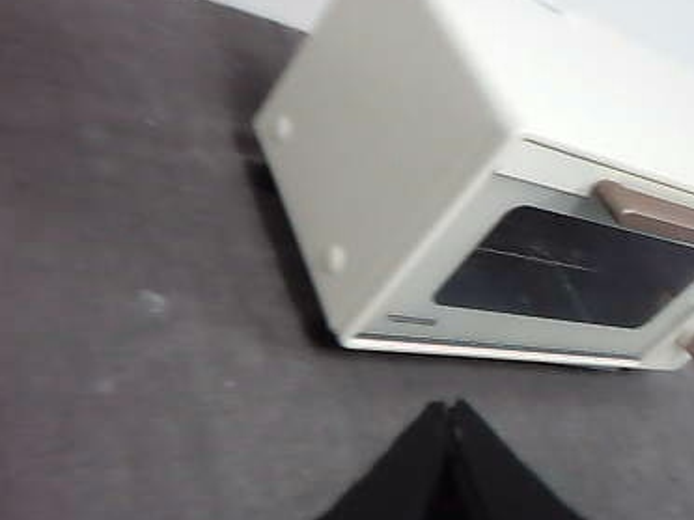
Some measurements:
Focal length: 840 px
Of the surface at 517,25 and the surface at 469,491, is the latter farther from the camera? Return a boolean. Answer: false
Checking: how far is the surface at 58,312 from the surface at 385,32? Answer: about 23.7 centimetres
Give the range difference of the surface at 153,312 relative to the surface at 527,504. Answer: about 39.1 centimetres
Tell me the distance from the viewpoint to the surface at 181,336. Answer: about 48.2 centimetres
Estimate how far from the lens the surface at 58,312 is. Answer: about 45.2 centimetres
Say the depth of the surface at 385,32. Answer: about 50.0 centimetres
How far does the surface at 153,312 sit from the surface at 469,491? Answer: about 40.4 centimetres
